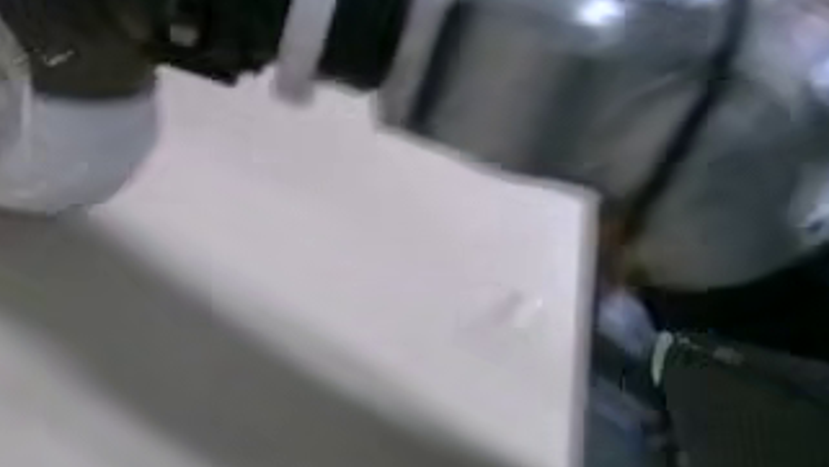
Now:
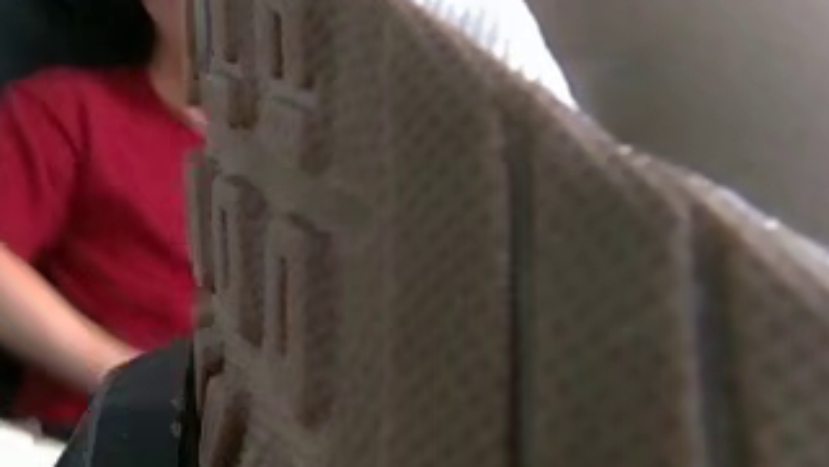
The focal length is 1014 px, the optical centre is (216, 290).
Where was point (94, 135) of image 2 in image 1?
out of view
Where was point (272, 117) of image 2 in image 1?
moved
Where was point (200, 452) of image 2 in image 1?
on the gripper
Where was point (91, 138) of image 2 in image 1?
out of view
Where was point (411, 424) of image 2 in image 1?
moved
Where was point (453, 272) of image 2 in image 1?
moved
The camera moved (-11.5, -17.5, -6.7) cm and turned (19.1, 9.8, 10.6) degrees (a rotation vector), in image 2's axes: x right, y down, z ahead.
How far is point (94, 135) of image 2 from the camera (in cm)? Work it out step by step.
Same point in image 1: out of view, so can't triangulate
Depth by eye ≈ 100.4 cm
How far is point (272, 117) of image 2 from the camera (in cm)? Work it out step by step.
Same point in image 1: it moved, so can't triangulate
Depth by eye ≈ 6.5 cm
